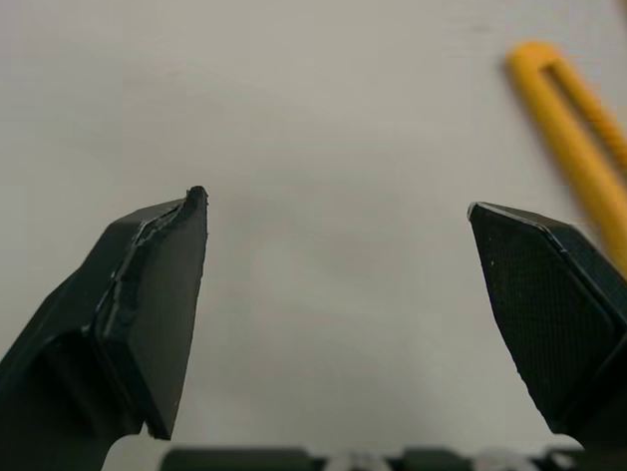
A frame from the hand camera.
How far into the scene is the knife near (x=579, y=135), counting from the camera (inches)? ~6.8 in
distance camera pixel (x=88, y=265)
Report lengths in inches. ~2.4 in
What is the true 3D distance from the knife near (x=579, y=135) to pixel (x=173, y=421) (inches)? ~7.6 in
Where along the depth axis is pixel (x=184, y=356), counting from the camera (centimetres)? ~7.9 cm
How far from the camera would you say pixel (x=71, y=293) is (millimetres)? ~57 mm
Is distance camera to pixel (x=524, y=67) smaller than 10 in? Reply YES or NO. YES
